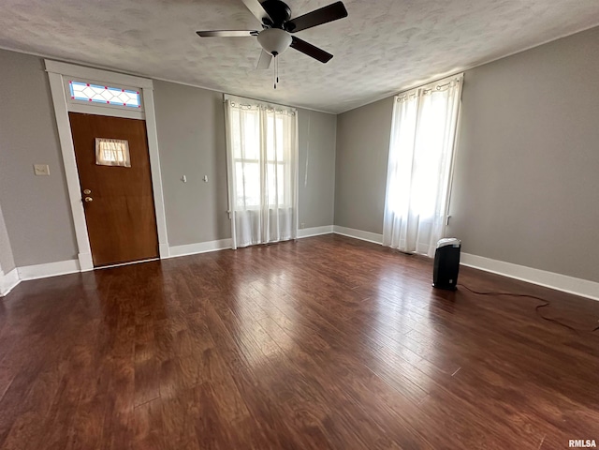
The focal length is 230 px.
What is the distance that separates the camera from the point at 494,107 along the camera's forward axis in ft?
10.2

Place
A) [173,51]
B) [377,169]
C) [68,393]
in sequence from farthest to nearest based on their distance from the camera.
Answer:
[377,169] → [173,51] → [68,393]

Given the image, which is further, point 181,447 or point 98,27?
point 98,27

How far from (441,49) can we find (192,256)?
4.53m

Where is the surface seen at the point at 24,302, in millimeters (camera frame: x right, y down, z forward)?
(-2925, 822, 2486)

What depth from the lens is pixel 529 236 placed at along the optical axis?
9.62 feet

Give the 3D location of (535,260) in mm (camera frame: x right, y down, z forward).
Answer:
(2931, 435, 2896)

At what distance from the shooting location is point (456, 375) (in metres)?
1.54

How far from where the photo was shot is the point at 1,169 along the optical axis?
279 cm

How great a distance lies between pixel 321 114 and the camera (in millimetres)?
5301

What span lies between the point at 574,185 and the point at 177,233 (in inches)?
210

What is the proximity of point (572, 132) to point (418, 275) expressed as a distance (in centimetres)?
227

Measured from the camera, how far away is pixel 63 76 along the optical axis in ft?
9.73

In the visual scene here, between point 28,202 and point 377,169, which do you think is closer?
point 28,202

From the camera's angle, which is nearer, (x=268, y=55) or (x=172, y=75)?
(x=268, y=55)

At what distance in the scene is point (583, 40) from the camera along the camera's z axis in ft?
7.95

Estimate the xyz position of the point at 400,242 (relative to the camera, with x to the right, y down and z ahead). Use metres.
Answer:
(1.87, 0.32, 4.35)

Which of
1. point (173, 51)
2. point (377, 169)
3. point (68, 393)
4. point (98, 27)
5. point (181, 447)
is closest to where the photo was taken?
point (181, 447)

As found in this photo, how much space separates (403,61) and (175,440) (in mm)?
4151

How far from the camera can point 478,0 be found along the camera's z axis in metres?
1.95

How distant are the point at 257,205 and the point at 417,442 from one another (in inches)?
159

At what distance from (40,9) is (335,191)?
5.03 m

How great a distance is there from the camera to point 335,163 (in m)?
5.70
